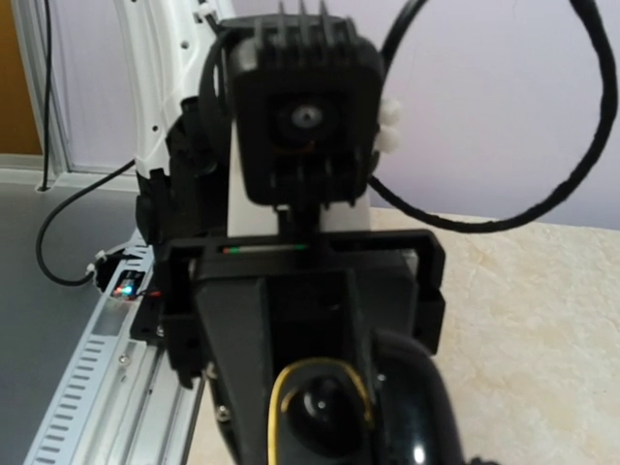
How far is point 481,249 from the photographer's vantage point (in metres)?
0.617

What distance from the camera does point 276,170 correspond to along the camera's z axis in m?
0.128

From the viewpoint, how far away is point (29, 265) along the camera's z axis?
0.536 metres

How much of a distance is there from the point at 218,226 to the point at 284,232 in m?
0.122

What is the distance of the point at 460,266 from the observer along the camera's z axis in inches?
23.11

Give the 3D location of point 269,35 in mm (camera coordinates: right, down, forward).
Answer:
(-8, -44, 105)

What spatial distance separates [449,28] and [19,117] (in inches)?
24.31

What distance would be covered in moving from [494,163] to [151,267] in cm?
48.9

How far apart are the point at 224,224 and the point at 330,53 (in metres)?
0.194

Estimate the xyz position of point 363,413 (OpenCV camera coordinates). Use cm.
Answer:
(1.3, 3.9, 10.4)

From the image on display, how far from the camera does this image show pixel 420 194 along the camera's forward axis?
0.724m

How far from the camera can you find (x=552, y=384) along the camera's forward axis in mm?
449

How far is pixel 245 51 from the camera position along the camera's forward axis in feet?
0.337

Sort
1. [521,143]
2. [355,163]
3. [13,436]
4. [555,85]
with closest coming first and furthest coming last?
[355,163] → [13,436] → [555,85] → [521,143]

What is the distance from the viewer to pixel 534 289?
561mm

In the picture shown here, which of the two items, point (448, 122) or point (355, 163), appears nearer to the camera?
point (355, 163)

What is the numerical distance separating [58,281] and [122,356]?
11.6 centimetres

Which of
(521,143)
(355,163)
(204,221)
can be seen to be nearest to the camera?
(355,163)

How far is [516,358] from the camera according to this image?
474mm

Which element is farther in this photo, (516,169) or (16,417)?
(516,169)

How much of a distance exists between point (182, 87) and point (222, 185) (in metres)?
0.067

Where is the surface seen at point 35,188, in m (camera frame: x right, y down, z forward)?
(-0.391, -0.065, 0.663)

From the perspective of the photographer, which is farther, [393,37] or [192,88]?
[192,88]
